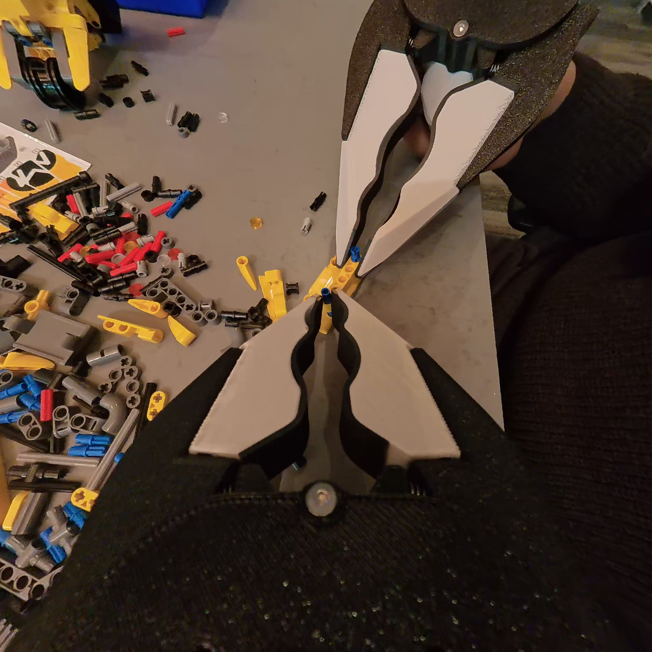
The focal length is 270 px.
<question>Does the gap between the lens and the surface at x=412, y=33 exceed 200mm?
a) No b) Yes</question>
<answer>a) No</answer>
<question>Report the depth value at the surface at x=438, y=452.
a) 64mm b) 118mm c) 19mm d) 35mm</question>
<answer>a) 64mm</answer>
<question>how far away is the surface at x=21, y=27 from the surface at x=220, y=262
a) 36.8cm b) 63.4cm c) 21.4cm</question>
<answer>c) 21.4cm</answer>
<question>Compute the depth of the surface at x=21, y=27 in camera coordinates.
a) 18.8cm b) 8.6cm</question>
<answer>a) 18.8cm</answer>
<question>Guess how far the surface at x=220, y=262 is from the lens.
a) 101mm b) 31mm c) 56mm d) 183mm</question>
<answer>d) 183mm</answer>
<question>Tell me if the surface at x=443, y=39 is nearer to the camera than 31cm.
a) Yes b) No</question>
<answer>a) Yes</answer>
